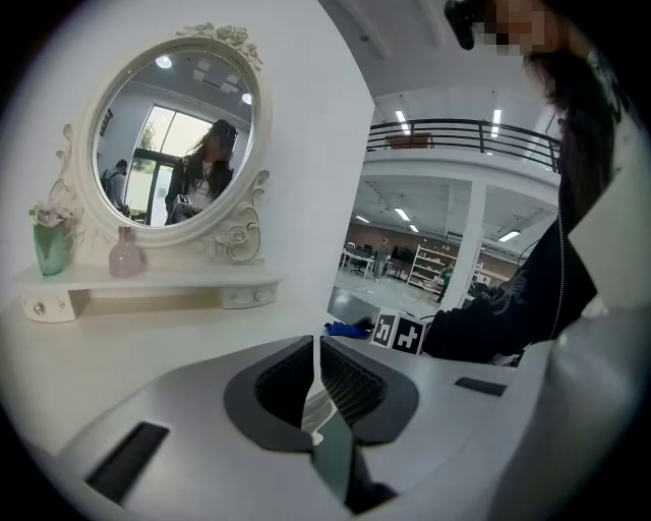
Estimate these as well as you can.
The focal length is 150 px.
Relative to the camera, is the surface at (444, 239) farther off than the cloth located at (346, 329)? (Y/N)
Y
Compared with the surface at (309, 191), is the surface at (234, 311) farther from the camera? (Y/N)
N
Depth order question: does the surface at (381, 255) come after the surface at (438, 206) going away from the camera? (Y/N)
Y
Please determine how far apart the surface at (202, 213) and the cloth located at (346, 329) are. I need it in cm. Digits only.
49.4
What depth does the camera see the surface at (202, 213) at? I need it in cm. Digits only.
35.7
